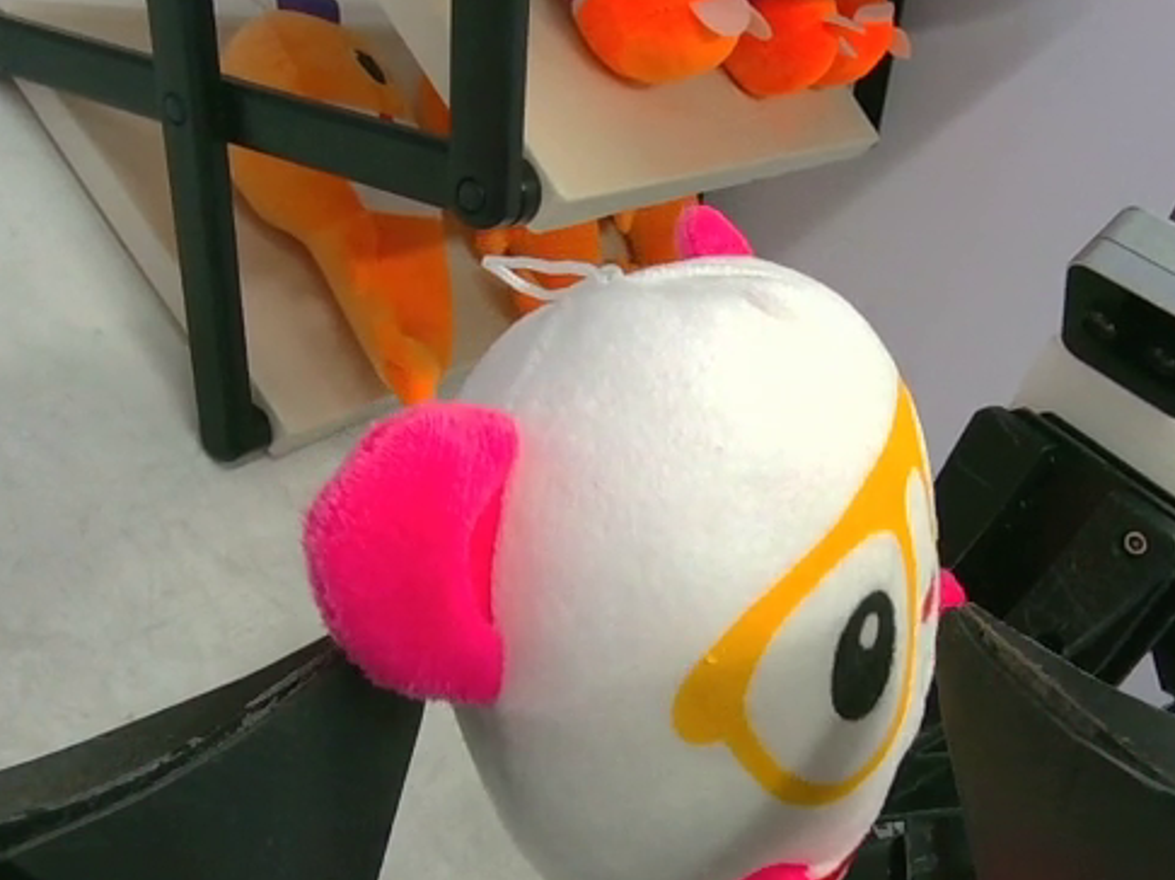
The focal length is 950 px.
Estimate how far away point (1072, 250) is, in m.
0.760
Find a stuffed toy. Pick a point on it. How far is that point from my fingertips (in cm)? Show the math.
Where the fingertips would meet: pixel (686, 620), depth ≈ 14.9 cm
Stuffed toy: pixel (651, 554), depth ≈ 12.2 cm
Ahead = object depth − fingertip depth = 12.2 − 14.9 = -2.7 cm
Right of the fingertips ≈ -0.4 cm
Down from the fingertips ≈ -1.2 cm
Total distance = √(ahead² + right² + down²) = √((-2.7)² + (-0.4)² + (-1.2)²) = 3.0 cm
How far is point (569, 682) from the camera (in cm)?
12.2
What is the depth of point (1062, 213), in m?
0.754
